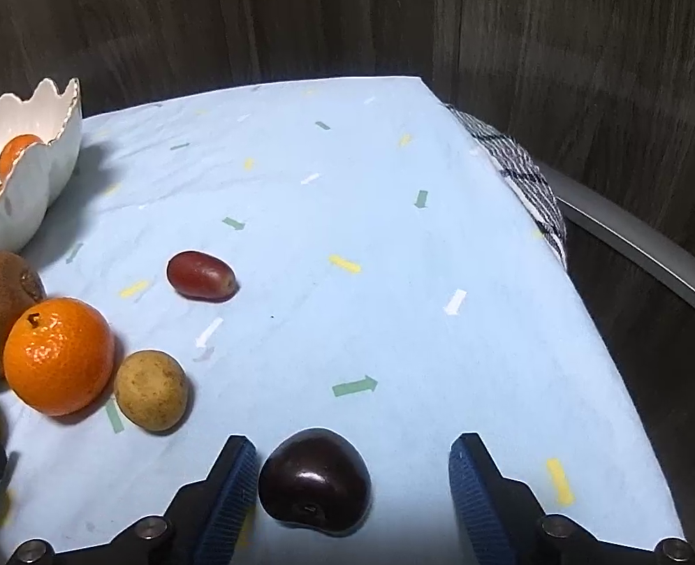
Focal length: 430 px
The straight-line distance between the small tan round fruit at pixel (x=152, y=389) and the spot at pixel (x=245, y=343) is 4.2 cm.
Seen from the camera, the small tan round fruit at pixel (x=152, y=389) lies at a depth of 12.3 cm.
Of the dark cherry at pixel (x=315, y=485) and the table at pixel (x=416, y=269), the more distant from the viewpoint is the table.
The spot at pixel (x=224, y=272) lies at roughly 17.0 cm from the camera.
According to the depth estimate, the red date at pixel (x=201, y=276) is 16.9 cm from the camera.
